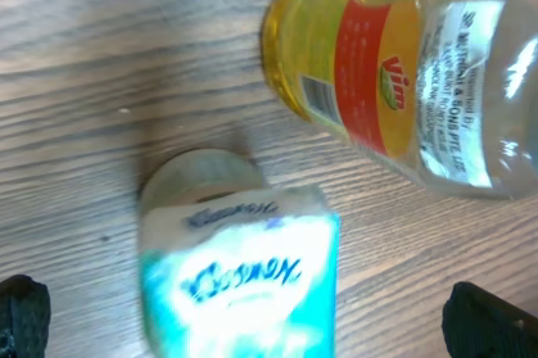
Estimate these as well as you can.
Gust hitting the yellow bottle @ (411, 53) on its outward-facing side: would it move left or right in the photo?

left

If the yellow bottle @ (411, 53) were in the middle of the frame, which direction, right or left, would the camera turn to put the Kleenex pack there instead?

left

